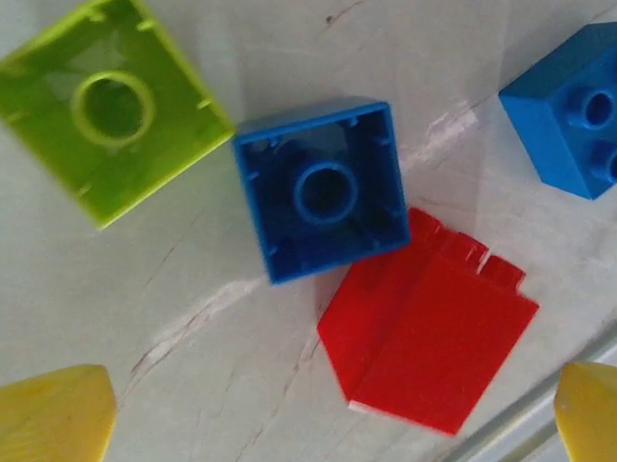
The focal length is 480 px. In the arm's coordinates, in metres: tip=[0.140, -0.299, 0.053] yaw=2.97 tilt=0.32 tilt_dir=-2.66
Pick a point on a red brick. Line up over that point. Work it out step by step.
Red brick: pixel (428, 335)
Spot straight below the gripper: (296, 306)
Error right in the image ≈ 0.023 m
Error up in the image ≈ 0.005 m, ignoring height (the point only appears below the landing spot because of the viewpoint)
Image right, in the arm's axes = (cos(yaw), sin(yaw)) = (cos(2.97), sin(2.97)) = (-0.985, 0.171)
Image up, in the arm's axes = (-sin(yaw), cos(yaw)) = (-0.171, -0.985)
Move = error right × image right + error up × image up = 0.023 × (-0.985, 0.171) + 0.005 × (-0.171, -0.985) = (-0.024, -0.001) m
Target = tip + move = (0.140, -0.299) + (-0.024, -0.001) = (0.116, -0.300) m
Distance to move = √((-0.024)² + (-0.001)²) = 0.024 m
Lined up already (within 0.02 m)? 0.024 ≥ 0.02, so no
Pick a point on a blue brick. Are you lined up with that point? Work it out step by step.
Blue brick: pixel (319, 189)
Spot straight below the gripper: (296, 306)
Error right in the image ≈ 0.003 m
Error up in the image ≈ 0.035 m
Image right, in the arm's axes = (cos(yaw), sin(yaw)) = (cos(2.97), sin(2.97)) = (-0.985, 0.171)
Image up, in the arm's axes = (-sin(yaw), cos(yaw)) = (-0.171, -0.985)
Move = error right × image right + error up × image up = 0.003 × (-0.985, 0.171) + 0.035 × (-0.171, -0.985) = (-0.009, -0.034) m
Target = tip + move = (0.140, -0.299) + (-0.009, -0.034) = (0.131, -0.333) m
Distance to move = √((-0.009)² + (-0.034)²) = 0.035 m
Lined up (within 0.02 m)? 0.035 ≥ 0.02, so no
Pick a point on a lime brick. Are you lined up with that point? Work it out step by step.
Lime brick: pixel (101, 98)
Spot straight below the gripper: (296, 306)
Error right in the image ≈ -0.038 m
Error up in the image ≈ 0.056 m
Image right, in the arm's axes = (cos(yaw), sin(yaw)) = (cos(2.97), sin(2.97)) = (-0.985, 0.171)
Image up, in the arm's axes = (-sin(yaw), cos(yaw)) = (-0.171, -0.985)
Move = error right × image right + error up × image up = -0.038 × (-0.985, 0.171) + 0.056 × (-0.171, -0.985) = (0.028, -0.062) m
Target = tip + move = (0.140, -0.299) + (0.028, -0.062) = (0.168, -0.361) m
Distance to move = √(0.028² + (-0.062)²) = 0.068 m
Lined up (within 0.02 m)? 0.068 ≥ 0.02, so no
